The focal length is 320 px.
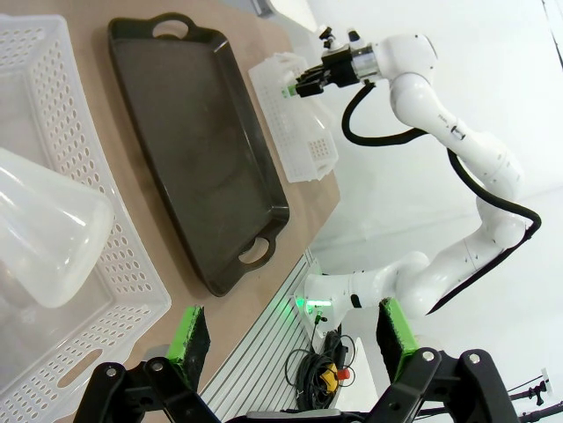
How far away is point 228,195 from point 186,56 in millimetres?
240

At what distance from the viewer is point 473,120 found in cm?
135.3

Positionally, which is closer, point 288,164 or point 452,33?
point 288,164

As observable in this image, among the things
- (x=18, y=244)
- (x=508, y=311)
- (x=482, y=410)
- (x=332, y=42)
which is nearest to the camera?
(x=482, y=410)

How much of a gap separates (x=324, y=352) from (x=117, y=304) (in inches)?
35.73

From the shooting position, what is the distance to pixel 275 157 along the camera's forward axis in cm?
69.0

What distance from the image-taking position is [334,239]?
75.00 inches

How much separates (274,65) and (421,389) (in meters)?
0.655

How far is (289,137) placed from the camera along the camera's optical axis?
2.275 ft

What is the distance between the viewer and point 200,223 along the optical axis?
1.417 ft

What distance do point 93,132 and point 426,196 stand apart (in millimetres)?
1677

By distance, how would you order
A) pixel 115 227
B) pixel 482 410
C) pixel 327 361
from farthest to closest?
pixel 327 361
pixel 115 227
pixel 482 410

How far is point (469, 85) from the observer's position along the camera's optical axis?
1.293 metres

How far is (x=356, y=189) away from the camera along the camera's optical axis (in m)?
1.753

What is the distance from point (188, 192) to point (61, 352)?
266 millimetres

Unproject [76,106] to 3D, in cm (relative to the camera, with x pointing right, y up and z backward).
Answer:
(-17.4, 9.3, -21.9)

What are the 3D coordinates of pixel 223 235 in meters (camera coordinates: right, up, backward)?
(-0.087, -0.030, -0.477)

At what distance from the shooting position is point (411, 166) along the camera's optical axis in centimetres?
158.3

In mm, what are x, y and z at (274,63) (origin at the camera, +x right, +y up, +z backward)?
(-14, 320, -615)

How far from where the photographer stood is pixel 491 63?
3.923ft

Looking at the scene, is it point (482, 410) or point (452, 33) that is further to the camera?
point (452, 33)

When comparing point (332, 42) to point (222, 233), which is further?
point (332, 42)

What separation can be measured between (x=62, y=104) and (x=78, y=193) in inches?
3.65
